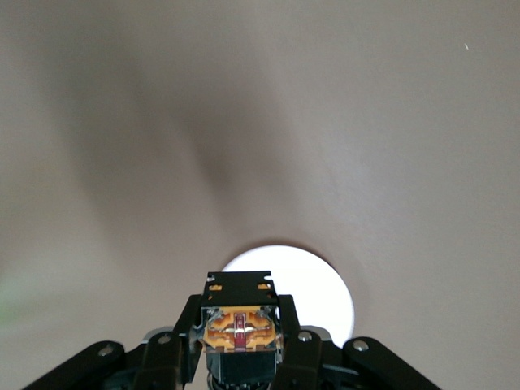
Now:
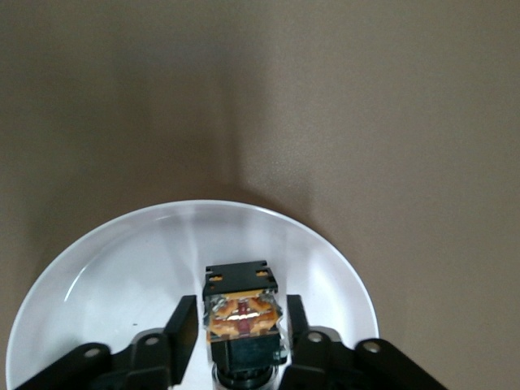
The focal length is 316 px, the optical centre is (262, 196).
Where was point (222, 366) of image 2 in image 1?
moved
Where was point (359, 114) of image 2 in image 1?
[307, 200]
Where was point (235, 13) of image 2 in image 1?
[250, 183]
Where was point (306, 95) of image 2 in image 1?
[284, 200]
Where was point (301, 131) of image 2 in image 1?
[287, 213]
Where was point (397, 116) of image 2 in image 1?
[323, 195]
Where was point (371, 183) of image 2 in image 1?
[323, 223]
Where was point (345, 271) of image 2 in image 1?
[322, 262]
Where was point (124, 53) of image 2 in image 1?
[220, 208]
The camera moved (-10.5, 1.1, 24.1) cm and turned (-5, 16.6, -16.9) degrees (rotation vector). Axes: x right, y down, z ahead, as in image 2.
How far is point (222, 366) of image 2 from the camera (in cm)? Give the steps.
Same point in image 1: it moved, so can't triangulate
Depth ~ 13.0 cm
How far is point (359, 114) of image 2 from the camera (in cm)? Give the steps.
Same point in image 1: (307, 200)
Lens distortion: small
Without the rotation = (307, 200) rotated by (5, -16.6, 16.9) degrees = (217, 172)
Parallax in x = 217 - 359 = -142 px
Pixels from centre = 217 - 262 = -45 px
Depth = (focal length * move right - pixels from centre * move ahead) / parallax = (316 * (-10.5) - (-45) * 24.1) / (-142) = (-3318 - (-1084.5)) / (-142) = -2233.5 / (-142) = 15.7 cm
